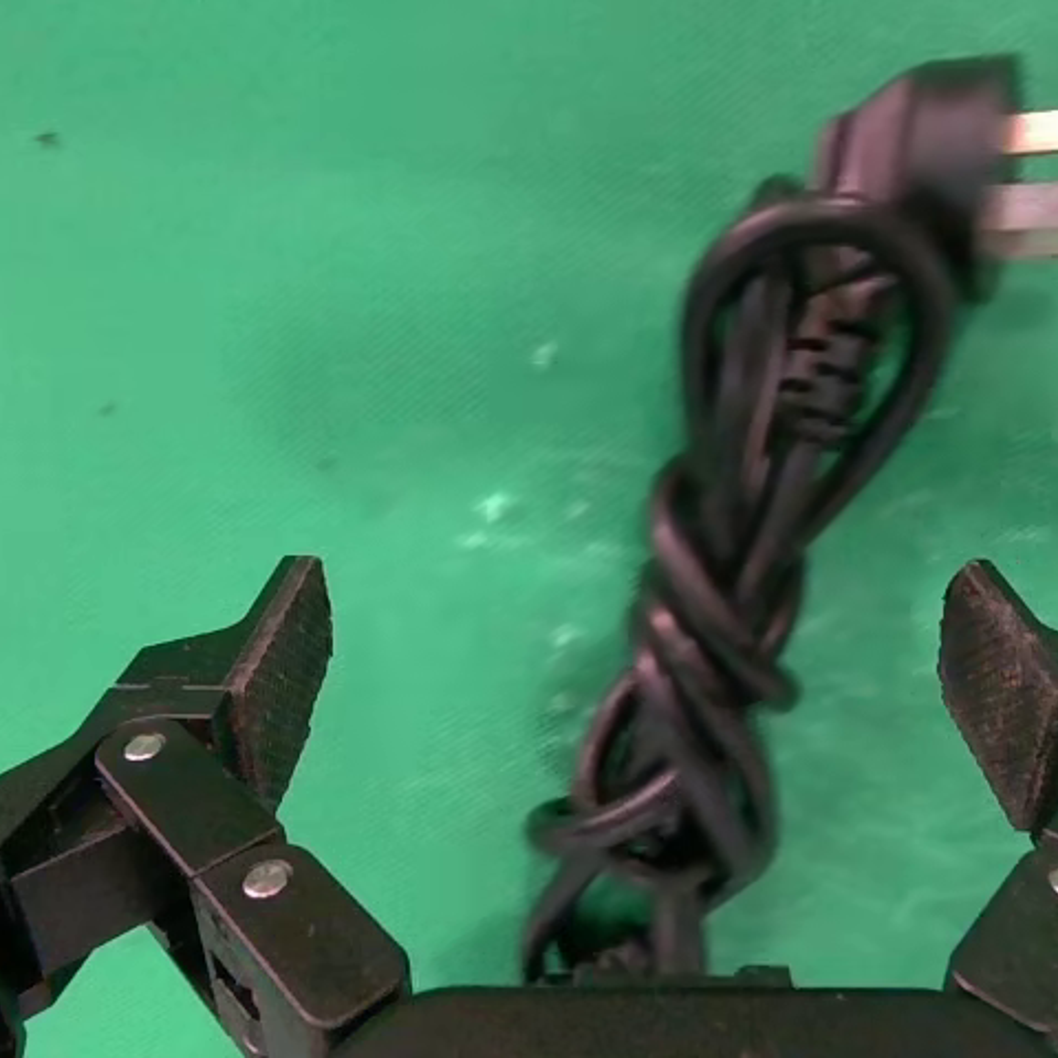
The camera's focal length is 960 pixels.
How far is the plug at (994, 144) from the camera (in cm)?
13.3
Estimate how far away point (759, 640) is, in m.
0.161
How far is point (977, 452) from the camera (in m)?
0.178
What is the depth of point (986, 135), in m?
0.134
